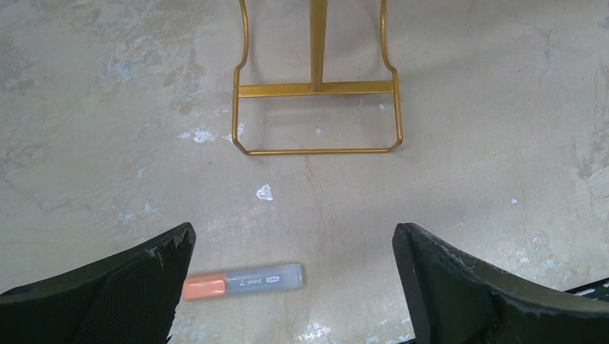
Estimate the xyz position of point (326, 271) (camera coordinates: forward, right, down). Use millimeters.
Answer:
(326, 22, 99)

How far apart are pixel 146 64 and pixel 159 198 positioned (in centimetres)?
14.9

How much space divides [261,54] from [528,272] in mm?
354

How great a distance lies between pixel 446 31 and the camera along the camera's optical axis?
1.150 ft

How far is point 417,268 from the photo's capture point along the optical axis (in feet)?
0.42

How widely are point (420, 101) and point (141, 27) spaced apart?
1.047 feet

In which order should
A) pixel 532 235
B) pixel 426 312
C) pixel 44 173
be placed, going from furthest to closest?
pixel 44 173 > pixel 532 235 > pixel 426 312

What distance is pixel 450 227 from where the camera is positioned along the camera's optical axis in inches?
12.72

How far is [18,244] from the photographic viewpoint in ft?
1.15

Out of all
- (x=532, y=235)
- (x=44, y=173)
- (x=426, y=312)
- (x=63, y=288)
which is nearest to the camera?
(x=63, y=288)

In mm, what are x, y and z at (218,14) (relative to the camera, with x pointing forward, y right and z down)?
(371, -95, -176)

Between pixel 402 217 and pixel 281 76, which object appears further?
pixel 281 76

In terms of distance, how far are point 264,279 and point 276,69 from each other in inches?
8.56

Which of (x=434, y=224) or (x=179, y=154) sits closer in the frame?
(x=434, y=224)

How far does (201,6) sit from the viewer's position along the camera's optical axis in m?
0.37

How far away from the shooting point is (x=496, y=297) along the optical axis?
0.239 feet

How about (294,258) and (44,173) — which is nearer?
(294,258)

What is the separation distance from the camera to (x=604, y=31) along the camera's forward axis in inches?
13.35

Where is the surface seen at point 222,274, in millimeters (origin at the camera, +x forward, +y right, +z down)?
(325, -81, 101)

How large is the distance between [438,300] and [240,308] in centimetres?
26.0

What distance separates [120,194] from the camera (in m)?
0.35

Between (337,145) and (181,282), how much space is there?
9.22 inches

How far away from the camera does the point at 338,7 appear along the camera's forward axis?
36.2cm
